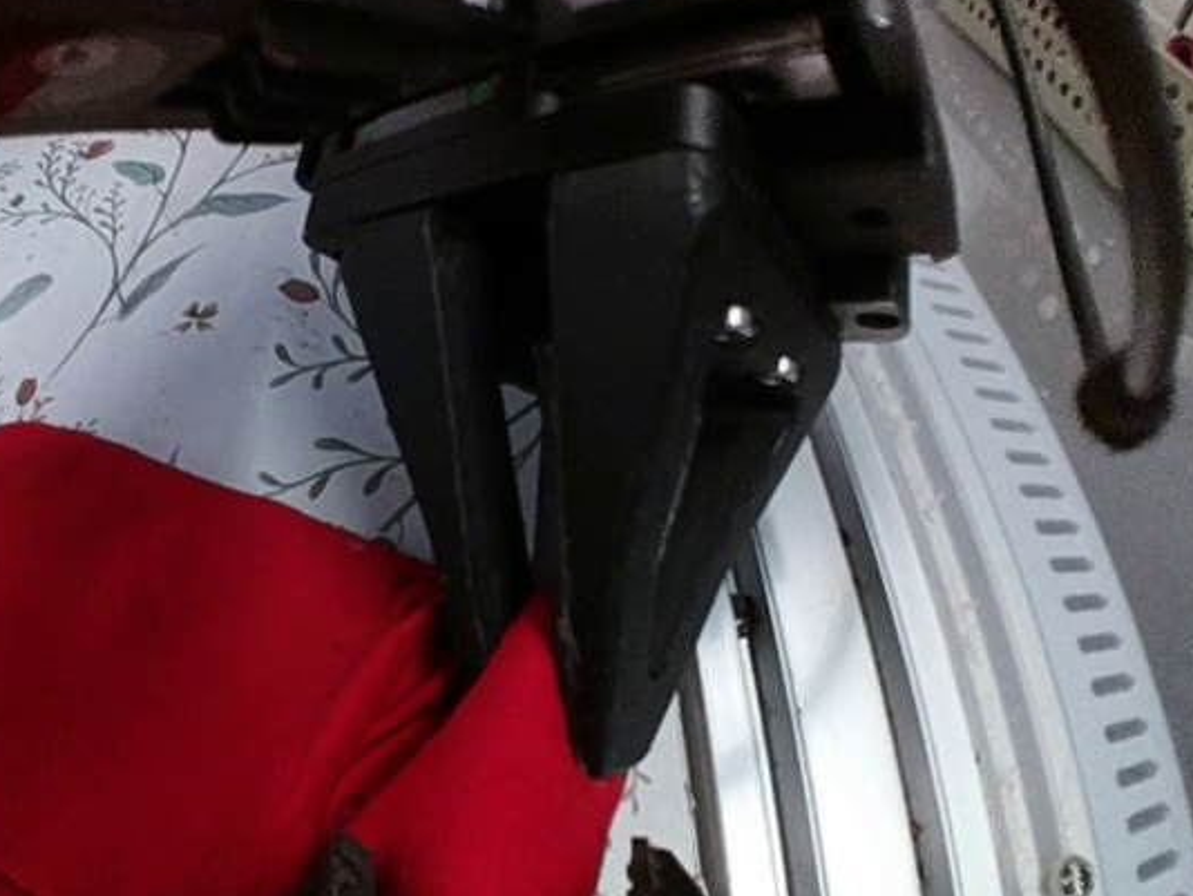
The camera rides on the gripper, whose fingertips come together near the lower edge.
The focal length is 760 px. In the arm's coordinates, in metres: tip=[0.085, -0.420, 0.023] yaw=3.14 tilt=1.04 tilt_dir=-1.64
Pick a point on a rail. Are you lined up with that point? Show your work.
Rail: at (952, 642)
Going straight down, the gripper lands at: (500, 882)
Error right in the image ≈ 0.098 m
Error up in the image ≈ 0.043 m
Image right, in the arm's axes = (cos(yaw), sin(yaw)) = (cos(3.14), sin(3.14)) = (-1.000, 0.002)
Image up, in the arm's axes = (-sin(yaw), cos(yaw)) = (-0.002, -1.000)
Move = error right × image right + error up × image up = 0.098 × (-1.000, 0.002) + 0.043 × (-0.002, -1.000) = (-0.098, -0.043) m
Target = tip + move = (0.085, -0.420) + (-0.098, -0.043) = (-0.013, -0.463) m
Length of the move = √((-0.098)² + (-0.043)²) = 0.107 m
Lined up (within 0.02 m)? 0.107 ≥ 0.02, so no
